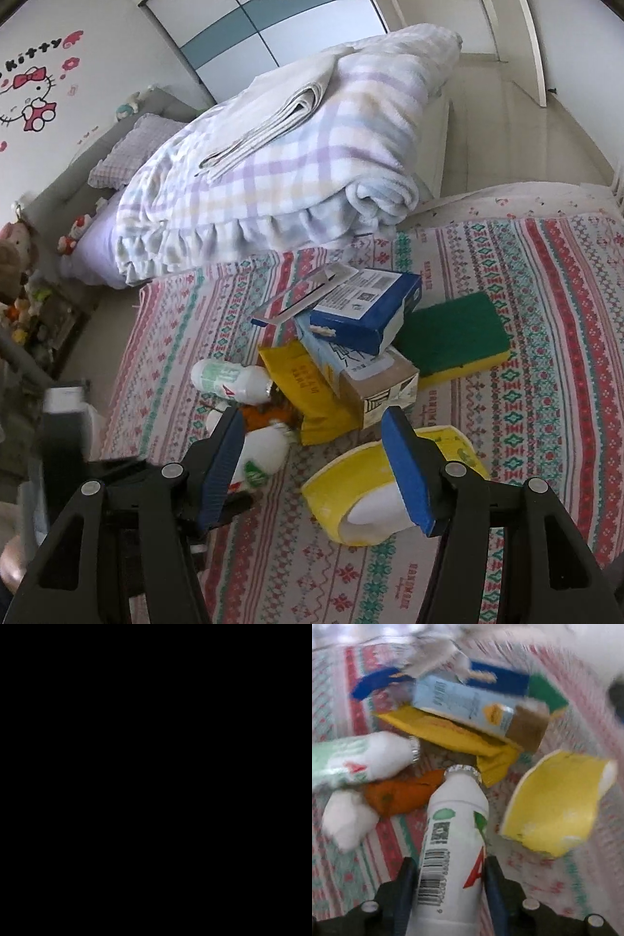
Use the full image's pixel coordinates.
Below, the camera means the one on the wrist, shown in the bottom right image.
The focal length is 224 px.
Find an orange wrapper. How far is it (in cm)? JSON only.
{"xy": [400, 794], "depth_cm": 16.2}
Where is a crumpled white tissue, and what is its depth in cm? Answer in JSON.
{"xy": [347, 818], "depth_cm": 14.5}
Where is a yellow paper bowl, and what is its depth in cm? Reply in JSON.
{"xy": [557, 800], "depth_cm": 14.7}
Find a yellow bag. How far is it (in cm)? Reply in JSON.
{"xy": [459, 731], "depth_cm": 17.0}
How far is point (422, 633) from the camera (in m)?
0.22
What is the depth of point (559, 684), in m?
0.29
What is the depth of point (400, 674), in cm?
15.6
